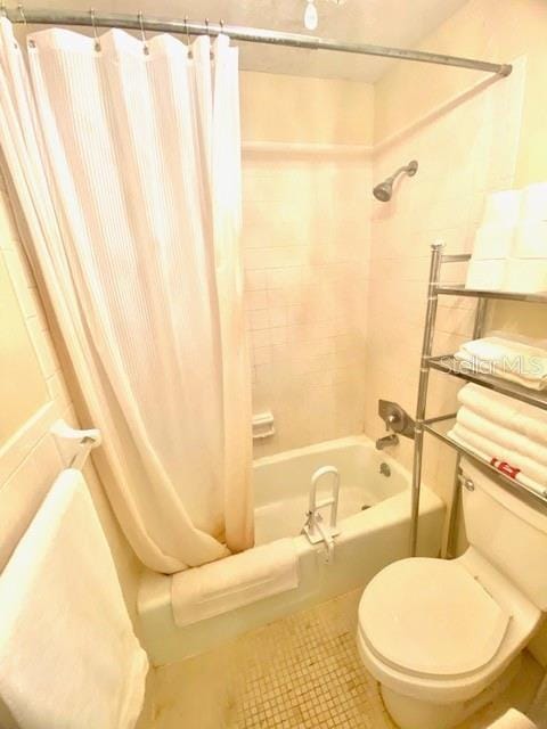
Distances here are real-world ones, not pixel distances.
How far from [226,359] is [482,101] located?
120 cm

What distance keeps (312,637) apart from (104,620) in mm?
1011

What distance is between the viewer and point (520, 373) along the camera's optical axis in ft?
2.56

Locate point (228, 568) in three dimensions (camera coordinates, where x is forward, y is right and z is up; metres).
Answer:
(1.16, -0.17, -0.77)

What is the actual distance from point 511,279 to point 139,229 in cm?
103

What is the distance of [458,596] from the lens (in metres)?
0.98

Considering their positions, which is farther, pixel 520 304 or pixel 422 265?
pixel 422 265

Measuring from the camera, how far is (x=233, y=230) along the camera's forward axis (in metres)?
0.95

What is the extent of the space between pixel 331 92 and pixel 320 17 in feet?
1.31

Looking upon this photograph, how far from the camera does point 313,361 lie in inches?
69.6

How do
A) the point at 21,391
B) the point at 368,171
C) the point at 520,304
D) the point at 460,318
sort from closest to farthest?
1. the point at 21,391
2. the point at 520,304
3. the point at 460,318
4. the point at 368,171

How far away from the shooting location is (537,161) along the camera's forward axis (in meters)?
0.90

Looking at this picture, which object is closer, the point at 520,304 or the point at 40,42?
the point at 40,42

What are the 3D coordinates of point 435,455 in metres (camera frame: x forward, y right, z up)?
(1.41, 0.74, -0.41)

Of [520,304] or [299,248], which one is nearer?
[520,304]

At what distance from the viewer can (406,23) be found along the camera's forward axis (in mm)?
1088

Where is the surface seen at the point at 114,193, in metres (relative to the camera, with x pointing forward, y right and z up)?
(0.86, -0.44, 0.48)

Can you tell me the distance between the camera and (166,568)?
1.16 metres

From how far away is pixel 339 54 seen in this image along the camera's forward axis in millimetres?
1227

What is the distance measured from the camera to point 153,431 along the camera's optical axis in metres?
1.09

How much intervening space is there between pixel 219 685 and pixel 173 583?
41 centimetres

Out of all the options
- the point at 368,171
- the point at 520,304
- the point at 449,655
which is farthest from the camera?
the point at 368,171

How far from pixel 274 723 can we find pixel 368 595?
54cm
